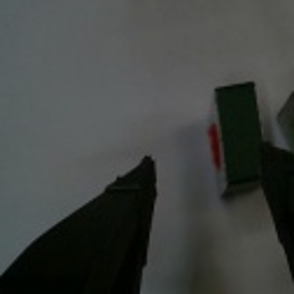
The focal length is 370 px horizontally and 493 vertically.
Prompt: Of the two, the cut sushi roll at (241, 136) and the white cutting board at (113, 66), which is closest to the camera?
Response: The cut sushi roll

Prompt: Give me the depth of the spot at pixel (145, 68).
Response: 0.223 meters

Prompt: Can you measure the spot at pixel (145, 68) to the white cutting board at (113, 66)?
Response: 0.020 meters

